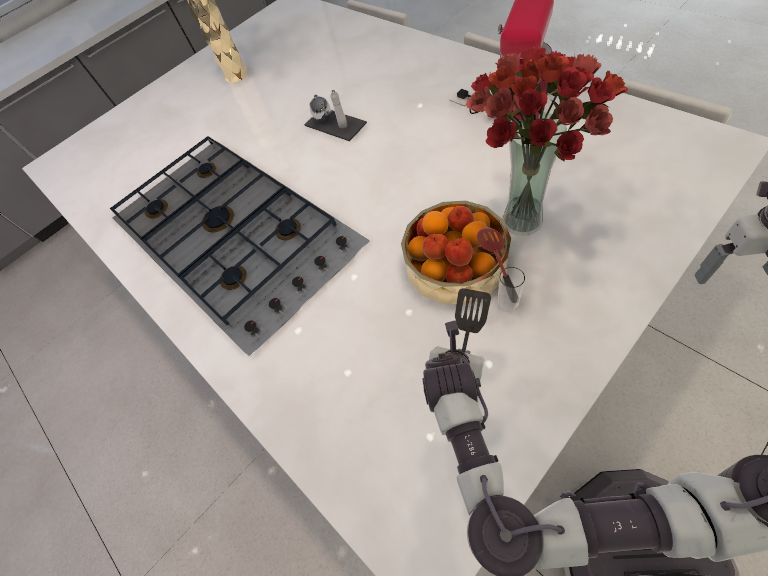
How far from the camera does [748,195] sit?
2.385 meters

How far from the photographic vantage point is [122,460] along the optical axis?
2194 millimetres

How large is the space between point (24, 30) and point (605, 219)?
3.950 m

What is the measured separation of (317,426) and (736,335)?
2027mm

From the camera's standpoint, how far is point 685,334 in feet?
6.712

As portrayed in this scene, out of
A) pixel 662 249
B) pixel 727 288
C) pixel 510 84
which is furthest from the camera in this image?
pixel 727 288

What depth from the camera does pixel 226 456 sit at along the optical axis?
2114 millimetres

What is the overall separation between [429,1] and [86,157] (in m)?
3.476

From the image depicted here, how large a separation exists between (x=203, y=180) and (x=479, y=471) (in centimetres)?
167.2

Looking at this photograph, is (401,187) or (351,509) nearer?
(351,509)

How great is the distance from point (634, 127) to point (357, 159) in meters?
1.049

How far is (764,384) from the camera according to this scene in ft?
6.154

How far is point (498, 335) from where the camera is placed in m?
1.238

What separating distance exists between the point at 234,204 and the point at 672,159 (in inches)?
63.63

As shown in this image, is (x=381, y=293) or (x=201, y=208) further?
(x=201, y=208)

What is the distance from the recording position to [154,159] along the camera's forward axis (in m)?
1.969

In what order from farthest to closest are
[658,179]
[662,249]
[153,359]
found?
[153,359] > [658,179] > [662,249]

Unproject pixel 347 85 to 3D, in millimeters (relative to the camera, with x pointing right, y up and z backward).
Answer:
(-173, 961, -2016)

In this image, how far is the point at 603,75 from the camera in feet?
10.207

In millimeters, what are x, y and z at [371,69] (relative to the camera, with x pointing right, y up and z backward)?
(-60, 1055, -2051)

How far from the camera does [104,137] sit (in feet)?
7.008

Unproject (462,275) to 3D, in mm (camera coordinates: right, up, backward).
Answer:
(229, 36, -1238)

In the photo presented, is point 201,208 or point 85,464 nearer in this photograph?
point 201,208
